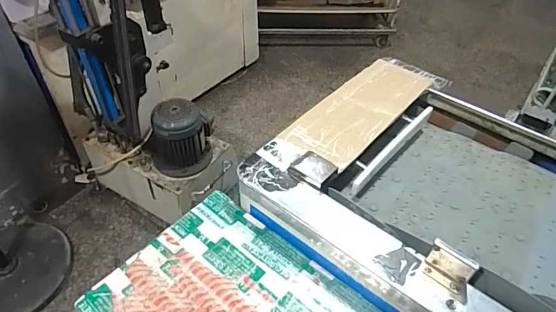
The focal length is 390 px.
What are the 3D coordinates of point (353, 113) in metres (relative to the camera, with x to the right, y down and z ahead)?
(0.169, -0.096, 0.878)

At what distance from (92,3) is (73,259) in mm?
923

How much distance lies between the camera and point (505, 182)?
808 mm

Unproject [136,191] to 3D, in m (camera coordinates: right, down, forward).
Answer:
(-0.597, 0.149, 1.654)

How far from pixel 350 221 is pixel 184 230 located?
1.013ft

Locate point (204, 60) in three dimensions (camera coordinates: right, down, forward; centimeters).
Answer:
(-37.6, -49.0, 201.0)

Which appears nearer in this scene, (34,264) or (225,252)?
(225,252)

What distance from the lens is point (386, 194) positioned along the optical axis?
799 millimetres

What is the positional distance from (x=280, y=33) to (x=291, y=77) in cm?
35.1

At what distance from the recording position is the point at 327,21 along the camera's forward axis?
7.799ft

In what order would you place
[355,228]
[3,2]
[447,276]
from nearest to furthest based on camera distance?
1. [447,276]
2. [355,228]
3. [3,2]

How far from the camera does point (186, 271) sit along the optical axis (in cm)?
67.9

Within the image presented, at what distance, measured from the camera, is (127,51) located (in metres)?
1.160

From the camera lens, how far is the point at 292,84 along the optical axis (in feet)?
7.476

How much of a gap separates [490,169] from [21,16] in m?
1.441

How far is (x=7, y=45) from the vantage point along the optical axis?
1.310 meters

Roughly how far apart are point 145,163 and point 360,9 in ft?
5.501

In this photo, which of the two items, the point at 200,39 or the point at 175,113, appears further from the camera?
the point at 200,39

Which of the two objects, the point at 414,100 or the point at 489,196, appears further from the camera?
the point at 414,100

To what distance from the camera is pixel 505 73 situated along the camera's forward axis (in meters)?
2.329

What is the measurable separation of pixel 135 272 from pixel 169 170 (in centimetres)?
78.5

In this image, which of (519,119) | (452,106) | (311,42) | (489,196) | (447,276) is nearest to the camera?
(447,276)

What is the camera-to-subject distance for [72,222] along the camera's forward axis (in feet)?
5.166
